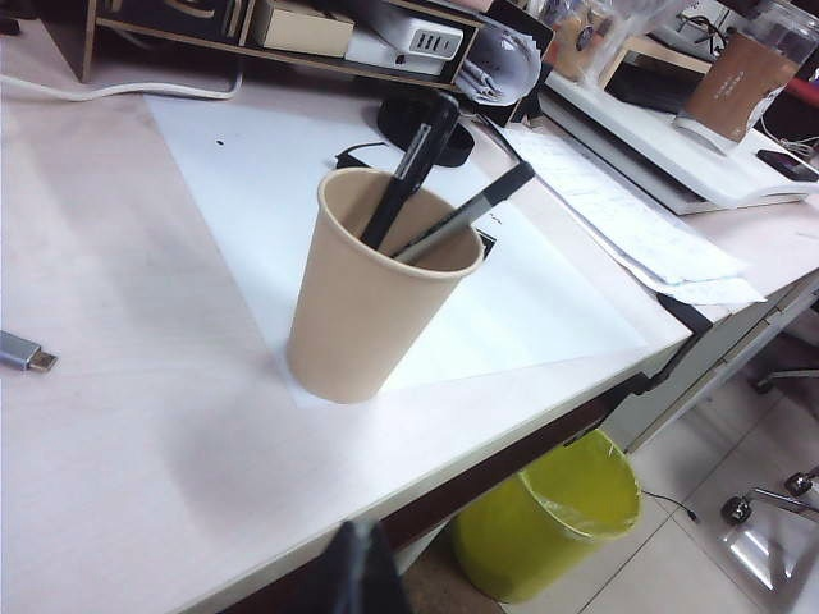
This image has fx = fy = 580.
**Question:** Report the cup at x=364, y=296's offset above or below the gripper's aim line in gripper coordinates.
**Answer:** Down 0.031 metres.

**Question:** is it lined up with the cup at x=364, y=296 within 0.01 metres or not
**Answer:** No.

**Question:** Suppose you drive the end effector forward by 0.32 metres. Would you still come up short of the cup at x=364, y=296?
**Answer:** No.

